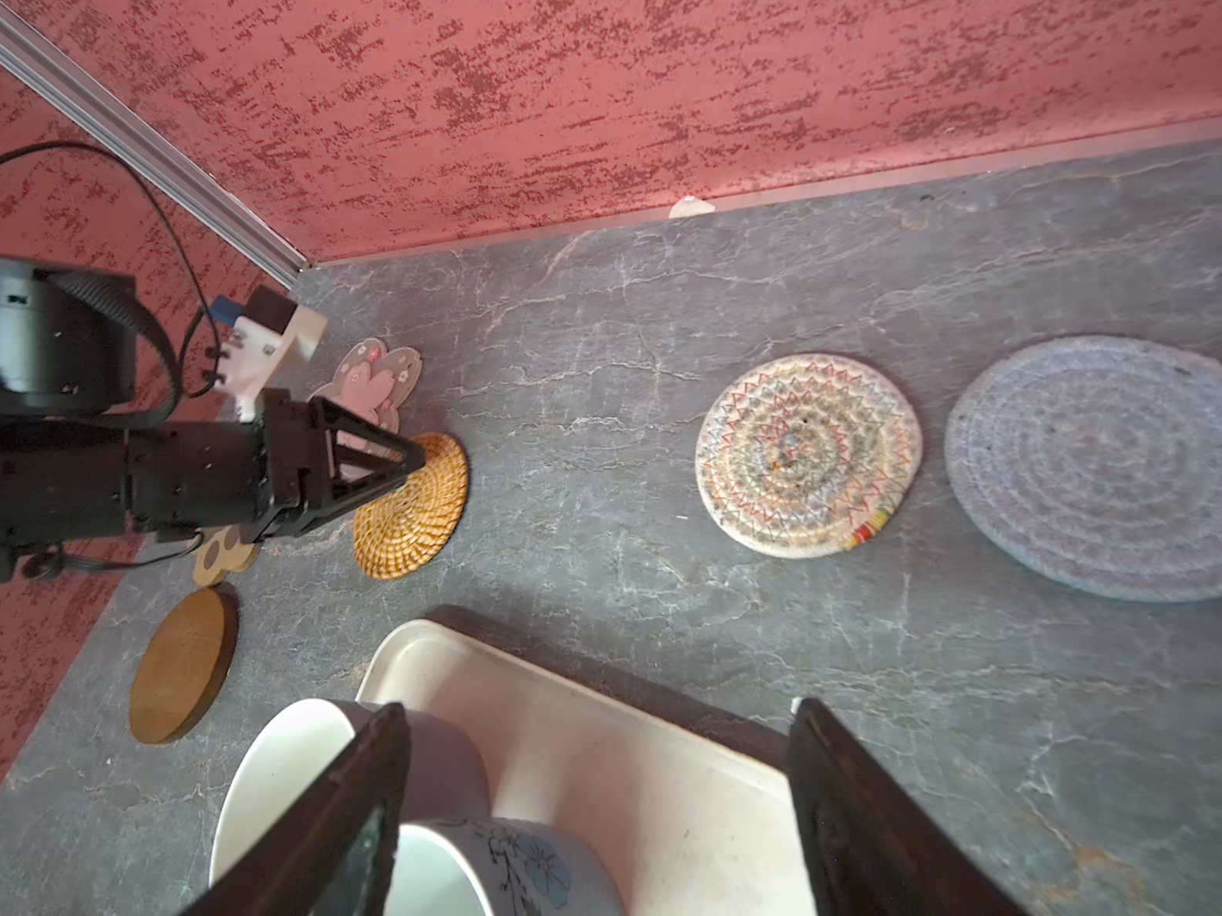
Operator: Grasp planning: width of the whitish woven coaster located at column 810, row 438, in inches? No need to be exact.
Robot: 4 in
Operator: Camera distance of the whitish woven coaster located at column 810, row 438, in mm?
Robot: 265 mm
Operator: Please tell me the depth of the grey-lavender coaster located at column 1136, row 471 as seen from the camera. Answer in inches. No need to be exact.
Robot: 8 in
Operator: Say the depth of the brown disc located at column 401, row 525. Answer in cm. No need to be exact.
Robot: 38 cm
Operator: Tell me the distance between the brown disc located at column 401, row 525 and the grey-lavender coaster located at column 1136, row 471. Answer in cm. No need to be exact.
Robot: 39 cm
